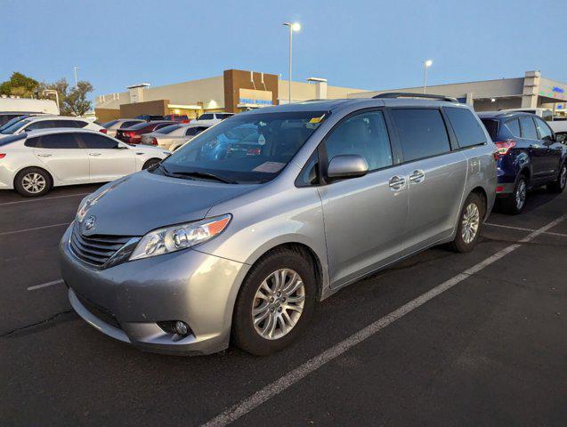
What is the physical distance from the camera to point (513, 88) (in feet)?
146

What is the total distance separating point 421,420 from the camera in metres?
2.45

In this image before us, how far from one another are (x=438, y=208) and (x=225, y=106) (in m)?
44.3

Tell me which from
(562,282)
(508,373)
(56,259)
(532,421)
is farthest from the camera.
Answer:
(56,259)

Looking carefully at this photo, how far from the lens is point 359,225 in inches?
140

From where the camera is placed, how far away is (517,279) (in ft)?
14.9

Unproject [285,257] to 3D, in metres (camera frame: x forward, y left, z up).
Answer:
(3.01, -0.01, -0.31)

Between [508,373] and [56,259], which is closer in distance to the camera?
[508,373]

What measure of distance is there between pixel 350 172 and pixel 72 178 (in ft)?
29.1

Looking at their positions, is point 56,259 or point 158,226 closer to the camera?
point 158,226

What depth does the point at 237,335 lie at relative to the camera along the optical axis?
9.41ft

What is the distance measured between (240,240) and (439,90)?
50.3 metres

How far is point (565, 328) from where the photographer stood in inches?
138

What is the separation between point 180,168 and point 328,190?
1.38 meters

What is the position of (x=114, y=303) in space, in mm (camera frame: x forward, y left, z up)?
(2691, 1063, -568)

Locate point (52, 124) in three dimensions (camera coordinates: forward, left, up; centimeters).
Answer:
(1436, 773, 297)

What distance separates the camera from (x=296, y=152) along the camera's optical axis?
11.0 feet

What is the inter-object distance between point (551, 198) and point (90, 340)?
9.37 meters

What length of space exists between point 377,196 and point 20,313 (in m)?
3.33

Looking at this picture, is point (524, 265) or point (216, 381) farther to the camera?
point (524, 265)

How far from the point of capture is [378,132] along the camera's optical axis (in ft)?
13.0

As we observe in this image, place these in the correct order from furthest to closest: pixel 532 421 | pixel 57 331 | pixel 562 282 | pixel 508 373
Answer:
1. pixel 562 282
2. pixel 57 331
3. pixel 508 373
4. pixel 532 421

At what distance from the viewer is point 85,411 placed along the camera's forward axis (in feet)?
8.34
